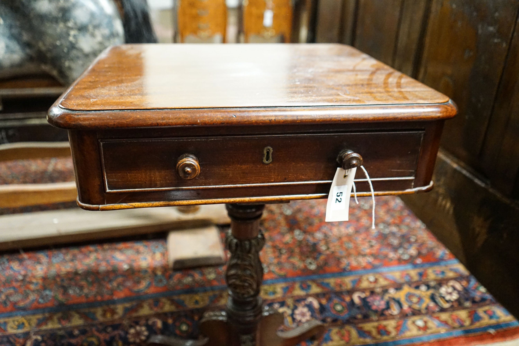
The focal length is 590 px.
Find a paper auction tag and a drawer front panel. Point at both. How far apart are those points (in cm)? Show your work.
Paper auction tag: at (340, 195), depth ≈ 72.1 cm
Drawer front panel: at (250, 159), depth ≈ 69.6 cm
Offset in the image plane ≈ 11.9 cm
Depth offset = 72.1 - 69.6 = 2.5 cm
Total distance = sqrt(offset in the image plane^2 + depth offset^2) = sqrt(11.9^2 + 2.5^2) = 12.2 cm
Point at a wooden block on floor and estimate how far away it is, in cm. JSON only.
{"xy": [194, 248], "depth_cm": 123.6}
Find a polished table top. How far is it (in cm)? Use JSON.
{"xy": [239, 84], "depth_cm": 75.4}
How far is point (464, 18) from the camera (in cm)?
103.3
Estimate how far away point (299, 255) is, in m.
1.27
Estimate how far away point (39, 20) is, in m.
1.13
